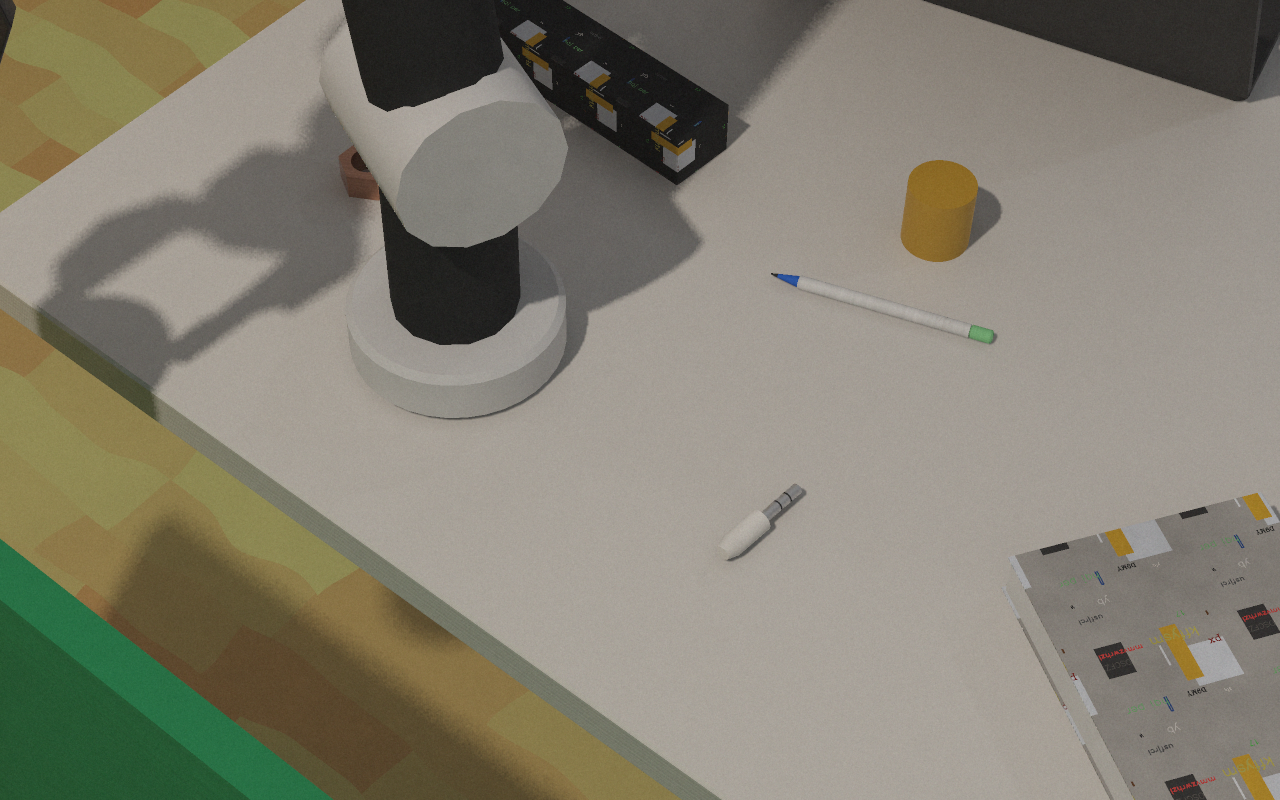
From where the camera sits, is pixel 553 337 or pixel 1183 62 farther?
pixel 1183 62

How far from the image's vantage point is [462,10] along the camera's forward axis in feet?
3.479

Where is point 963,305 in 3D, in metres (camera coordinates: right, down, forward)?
(0.186, -0.054, 1.302)

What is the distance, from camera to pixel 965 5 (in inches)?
57.39

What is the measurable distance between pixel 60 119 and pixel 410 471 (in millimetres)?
1285

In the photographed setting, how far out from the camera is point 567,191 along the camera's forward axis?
135.9 centimetres

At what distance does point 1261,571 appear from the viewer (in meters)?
1.148

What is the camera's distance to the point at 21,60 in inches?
95.35

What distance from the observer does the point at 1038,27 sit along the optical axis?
4.728ft

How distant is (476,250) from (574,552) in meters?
0.166

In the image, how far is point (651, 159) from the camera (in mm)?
1366

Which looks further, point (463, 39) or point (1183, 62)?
point (1183, 62)

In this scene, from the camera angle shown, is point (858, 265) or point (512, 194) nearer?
point (512, 194)

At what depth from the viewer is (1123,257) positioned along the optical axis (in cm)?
132.9

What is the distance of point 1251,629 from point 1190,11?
15.44 inches

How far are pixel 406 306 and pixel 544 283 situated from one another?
84mm

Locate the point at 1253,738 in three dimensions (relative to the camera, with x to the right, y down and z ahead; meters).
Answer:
(0.294, 0.162, 1.084)
